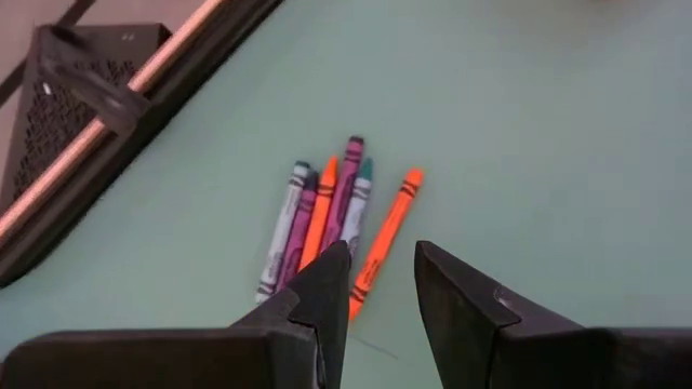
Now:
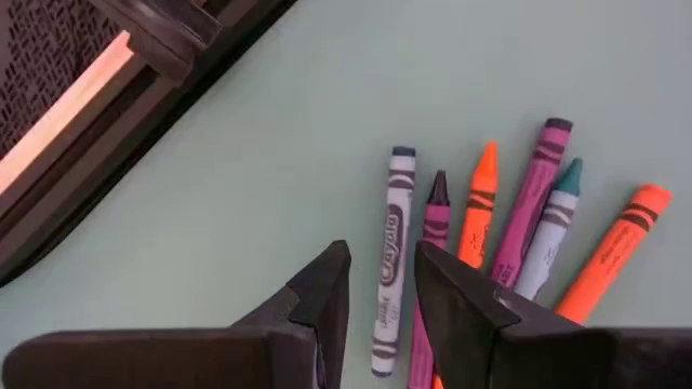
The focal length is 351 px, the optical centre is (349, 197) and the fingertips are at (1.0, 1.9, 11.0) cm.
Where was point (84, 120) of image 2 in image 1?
[72, 168]
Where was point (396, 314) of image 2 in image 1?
[274, 264]
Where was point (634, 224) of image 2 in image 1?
[405, 193]
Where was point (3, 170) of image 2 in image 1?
[14, 209]
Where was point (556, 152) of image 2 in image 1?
[353, 155]
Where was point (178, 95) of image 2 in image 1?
[135, 146]
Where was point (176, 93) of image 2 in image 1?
[129, 146]
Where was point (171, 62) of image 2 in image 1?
[123, 127]
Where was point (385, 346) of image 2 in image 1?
[267, 285]
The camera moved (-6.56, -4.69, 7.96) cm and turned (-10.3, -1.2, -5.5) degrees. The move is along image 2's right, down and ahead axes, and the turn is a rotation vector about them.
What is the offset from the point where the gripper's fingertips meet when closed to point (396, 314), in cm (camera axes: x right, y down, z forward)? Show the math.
Match in image 1: (274, 264)
Lens distortion: small
Corrected for the turn = (274, 264) rotated by (10.3, 1.2, 5.5) degrees = (280, 193)
Parallax in y = 193 − 314 = -121 px
Pixels from centre = 193 − 197 = -4 px
Depth = (focal length × move down − pixels from centre × move ahead) ÷ parallax = (351 × (-4.69) − (-4) × 7.96) ÷ (-121) = (-1646.19 − (-31.84)) ÷ (-121) = -1614.35 ÷ (-121) = 13.3 cm
Right of the camera = (x − centre x) × depth ÷ focal length = (396 − 349) × 13.3 ÷ 351 = 1.8 cm
Down from the camera = (y − centre y) × depth ÷ focal length = (314 − 197) × 13.3 ÷ 351 = 4.4 cm
Offset = (right, down, depth) − fingertips = (1.8, 4.4, 13.3) − (1.0, 1.9, 11.0) = (0.8, 2.5, 2.3) cm
Would the fingertips close on that exact spot? no
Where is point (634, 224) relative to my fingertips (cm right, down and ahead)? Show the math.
Match in image 1: (405, 193)
Lens distortion: small
Corrected for the turn = (405, 193) rotated by (10.3, 1.2, 5.5) degrees = (417, 135)
Parallax in x = 417 − 634 = -217 px
Pixels from centre = 417 − 349 = 68 px
Depth = (focal length × move right − pixels from centre × move ahead) ÷ parallax = (351 × (-6.56) − 68 × 7.96) ÷ (-217) = (-2302.56 − 541.28) ÷ (-217) = -2843.84 ÷ (-217) = 13.1 cm
Right of the camera ≈ 10.8 cm
Down from the camera ≈ 1.0 cm
Offset = (right, down, depth) − fingertips = (10.8, 1.0, 13.1) − (1.0, 1.9, 11.0) = (9.8, -0.9, 2.1) cm
Would the fingertips close on that exact spot? no
